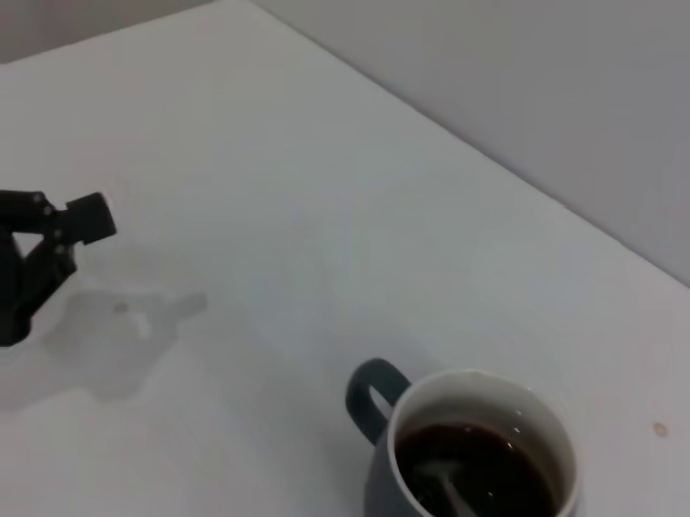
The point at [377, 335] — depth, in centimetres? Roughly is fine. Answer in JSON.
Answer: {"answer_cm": 41}
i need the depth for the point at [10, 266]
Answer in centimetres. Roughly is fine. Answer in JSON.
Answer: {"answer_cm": 32}
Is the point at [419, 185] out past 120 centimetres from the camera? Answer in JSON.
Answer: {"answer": false}
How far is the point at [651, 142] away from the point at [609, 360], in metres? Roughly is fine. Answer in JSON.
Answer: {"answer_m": 0.14}
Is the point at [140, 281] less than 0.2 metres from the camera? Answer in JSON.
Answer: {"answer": false}
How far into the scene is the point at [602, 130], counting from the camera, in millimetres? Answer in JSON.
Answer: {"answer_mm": 436}
